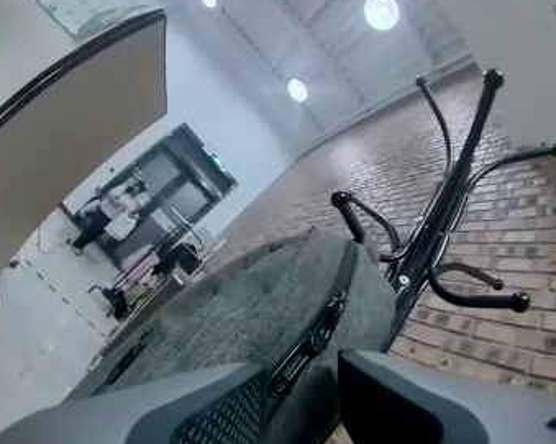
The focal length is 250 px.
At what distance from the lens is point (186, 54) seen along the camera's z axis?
4504 millimetres

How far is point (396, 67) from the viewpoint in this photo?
135.86 inches

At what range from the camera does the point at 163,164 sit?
4528mm

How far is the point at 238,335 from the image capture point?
0.348 feet

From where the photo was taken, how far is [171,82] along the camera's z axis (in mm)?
4467

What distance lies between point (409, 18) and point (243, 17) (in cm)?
341.7

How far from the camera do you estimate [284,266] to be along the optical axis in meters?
0.129

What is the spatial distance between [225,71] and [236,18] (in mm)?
1251

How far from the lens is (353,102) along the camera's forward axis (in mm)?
4446

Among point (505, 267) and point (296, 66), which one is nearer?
point (505, 267)

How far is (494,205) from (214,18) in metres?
6.313

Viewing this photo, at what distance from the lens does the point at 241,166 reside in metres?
5.120

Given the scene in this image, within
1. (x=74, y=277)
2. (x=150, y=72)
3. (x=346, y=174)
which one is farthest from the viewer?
(x=74, y=277)

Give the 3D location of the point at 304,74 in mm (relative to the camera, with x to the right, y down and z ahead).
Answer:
(492, -3052, 4704)

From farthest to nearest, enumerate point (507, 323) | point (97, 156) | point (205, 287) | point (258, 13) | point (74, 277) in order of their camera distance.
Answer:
point (258, 13), point (74, 277), point (97, 156), point (507, 323), point (205, 287)

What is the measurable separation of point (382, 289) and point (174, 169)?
503.1 centimetres

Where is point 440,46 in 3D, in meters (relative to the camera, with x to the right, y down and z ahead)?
(2.272, -2.608, 2.750)

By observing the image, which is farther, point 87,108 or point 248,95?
point 248,95

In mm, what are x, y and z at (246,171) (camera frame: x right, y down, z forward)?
(-658, -1069, 5165)

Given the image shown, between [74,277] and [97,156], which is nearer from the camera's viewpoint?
[97,156]

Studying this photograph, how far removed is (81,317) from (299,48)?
17.984 feet

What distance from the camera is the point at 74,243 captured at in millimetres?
3491

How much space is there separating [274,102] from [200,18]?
8.221 feet
